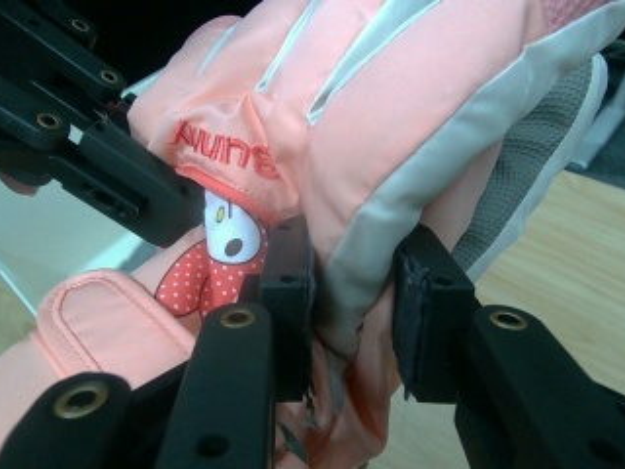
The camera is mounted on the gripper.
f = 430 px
[request] I need to know which is nearer the camera, pixel [116, 243] or pixel [79, 120].
[reply] Pixel [79, 120]
[request] I need to know which is nearer the camera, pixel [618, 137] or pixel [481, 221].
[reply] Pixel [481, 221]
[request] I need to know which is nearer the camera, pixel [276, 276] or pixel [96, 149].
[reply] Pixel [276, 276]
[request] Say the depth of pixel [594, 421]. [cm]
[reply] Approximately 5.1cm
[request] Give me the direct distance from pixel [79, 120] to pixel [481, 221]. [cm]
[reply] Approximately 12.2cm
